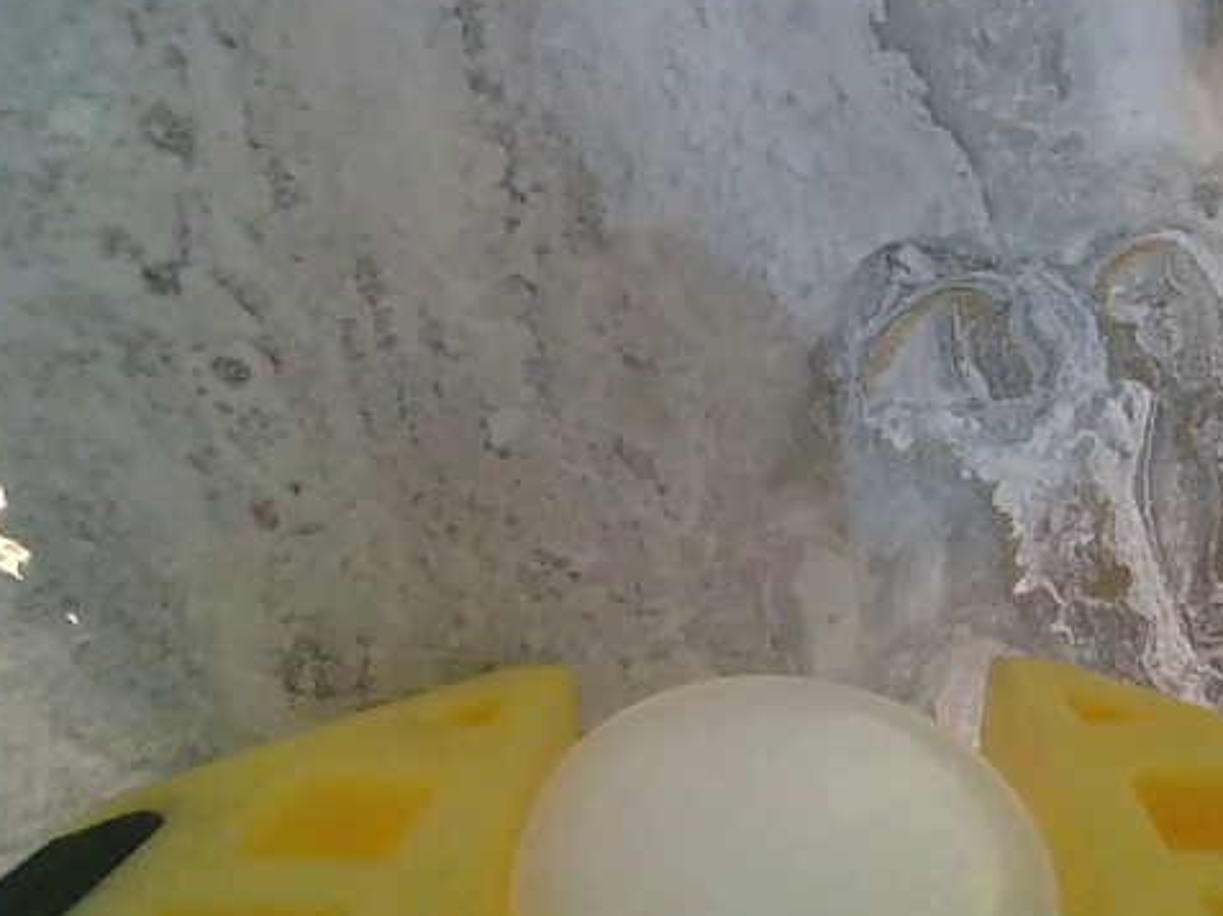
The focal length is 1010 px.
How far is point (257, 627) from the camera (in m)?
0.08
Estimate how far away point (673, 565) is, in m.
0.09
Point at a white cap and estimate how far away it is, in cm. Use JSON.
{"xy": [785, 824], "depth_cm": 6.7}
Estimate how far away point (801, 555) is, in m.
0.10
